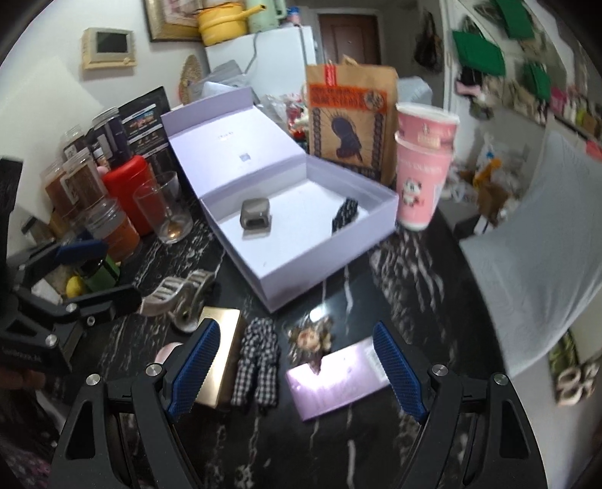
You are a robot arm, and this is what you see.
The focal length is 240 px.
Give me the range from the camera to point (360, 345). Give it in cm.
It's roughly 20.2 cm from the lens.
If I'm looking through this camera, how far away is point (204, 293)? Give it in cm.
Estimated at 28.7 cm.
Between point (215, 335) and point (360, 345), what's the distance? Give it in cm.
Just about 14.7 cm.
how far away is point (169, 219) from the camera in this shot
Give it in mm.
It's about 346 mm away.
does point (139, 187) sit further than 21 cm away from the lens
yes
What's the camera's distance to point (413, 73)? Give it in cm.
Around 191.8 cm.
